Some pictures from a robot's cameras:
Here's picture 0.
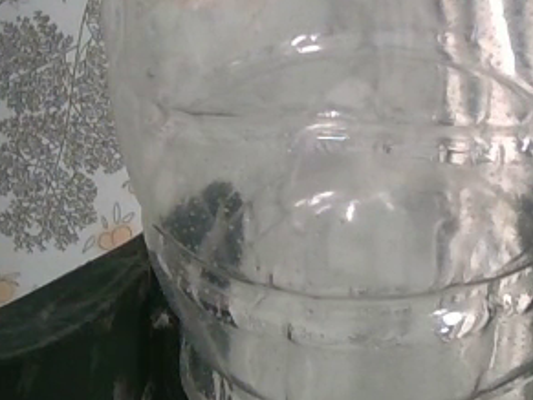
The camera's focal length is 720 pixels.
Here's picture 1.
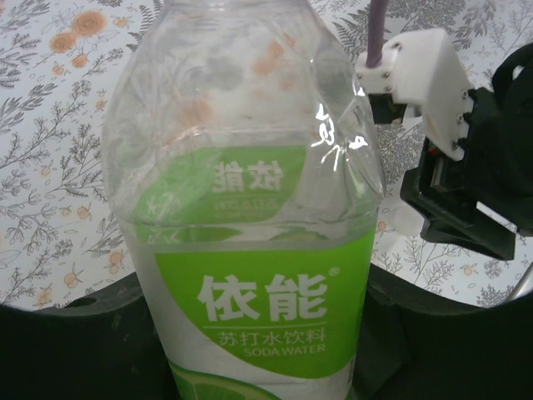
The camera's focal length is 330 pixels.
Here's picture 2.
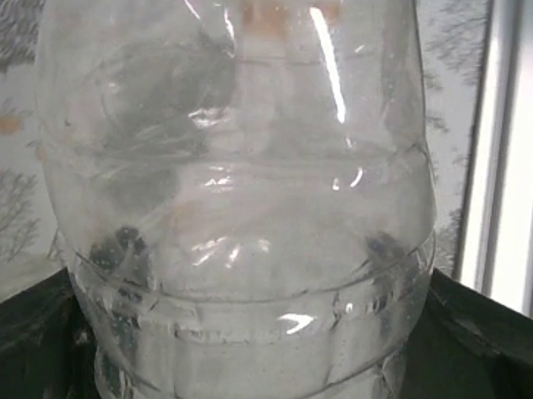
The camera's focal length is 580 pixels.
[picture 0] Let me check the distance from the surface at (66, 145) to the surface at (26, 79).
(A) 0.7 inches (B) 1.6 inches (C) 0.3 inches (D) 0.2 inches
(B)
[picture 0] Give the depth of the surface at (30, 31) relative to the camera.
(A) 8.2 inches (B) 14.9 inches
(B)
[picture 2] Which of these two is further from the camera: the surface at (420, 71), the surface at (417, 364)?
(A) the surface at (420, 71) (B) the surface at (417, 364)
(A)
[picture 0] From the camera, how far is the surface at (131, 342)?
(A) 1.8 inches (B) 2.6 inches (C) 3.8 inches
(C)
